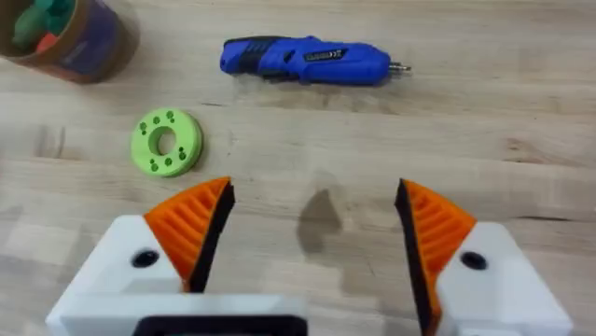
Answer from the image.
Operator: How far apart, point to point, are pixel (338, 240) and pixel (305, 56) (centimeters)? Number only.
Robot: 21.5
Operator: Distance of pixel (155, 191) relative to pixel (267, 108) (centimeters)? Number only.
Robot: 18.1
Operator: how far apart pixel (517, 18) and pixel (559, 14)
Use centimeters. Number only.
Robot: 4.4
